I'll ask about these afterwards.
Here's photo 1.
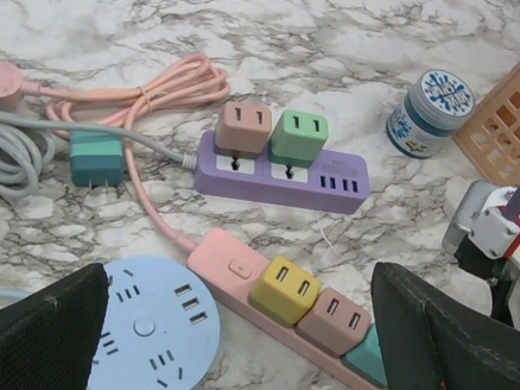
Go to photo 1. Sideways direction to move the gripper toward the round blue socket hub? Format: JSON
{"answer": "left"}
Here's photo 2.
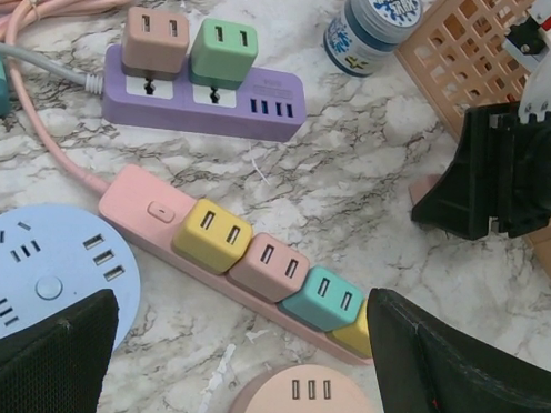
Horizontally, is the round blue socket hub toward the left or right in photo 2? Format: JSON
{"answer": "left"}
